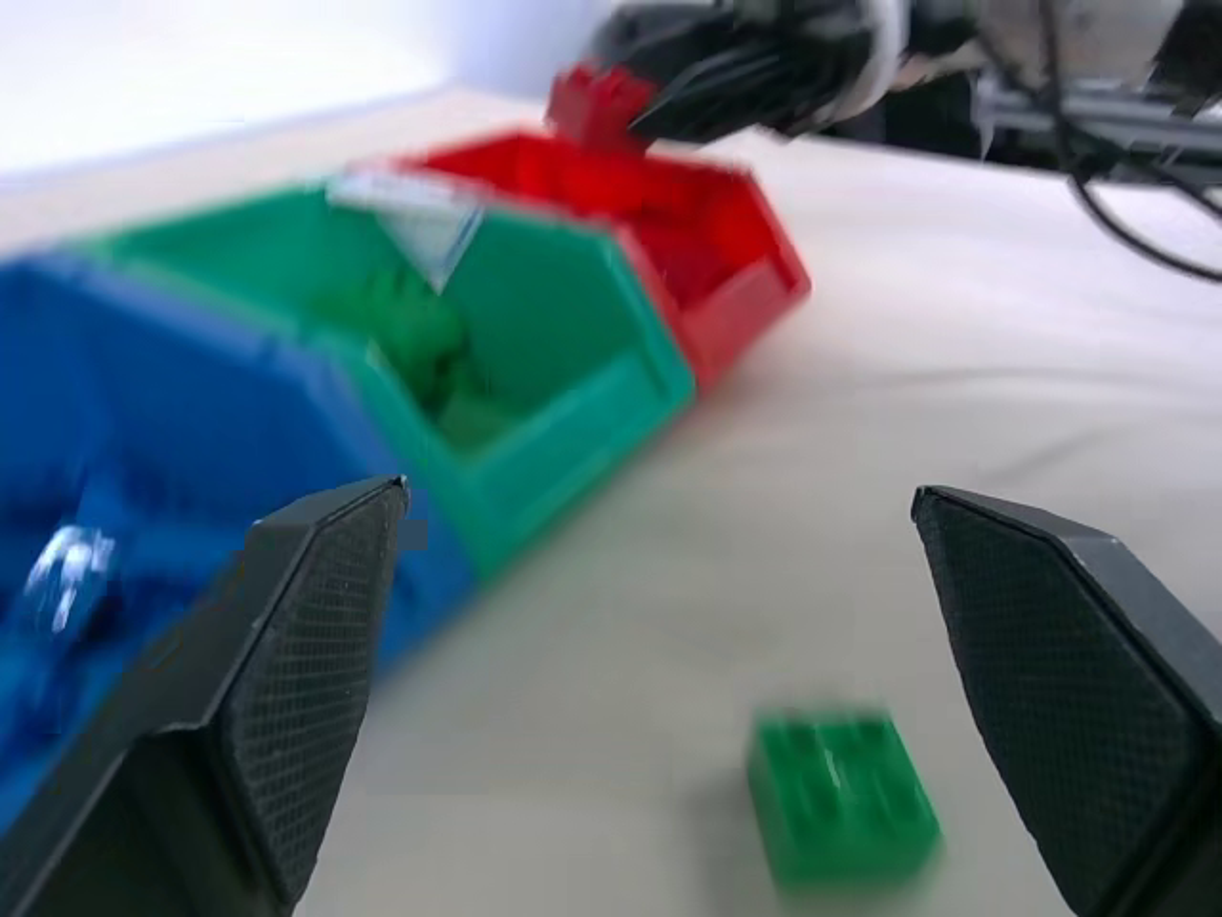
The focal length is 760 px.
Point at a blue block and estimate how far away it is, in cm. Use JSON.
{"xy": [107, 425], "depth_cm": 23.4}
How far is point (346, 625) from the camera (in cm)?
8.0
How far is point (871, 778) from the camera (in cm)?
16.0
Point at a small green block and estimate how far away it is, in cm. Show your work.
Position in the image: (842, 803)
Endpoints: (755, 805), (922, 789)
Size in the image = √((922 − 755)² + (805 − 789)²) = 168 px
Physical size ≈ 3.6 cm
Depth = focal length × physical size ÷ size in the image = 760 × 3.6 ÷ 168 = 16.3 cm
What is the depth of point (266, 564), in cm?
7.1
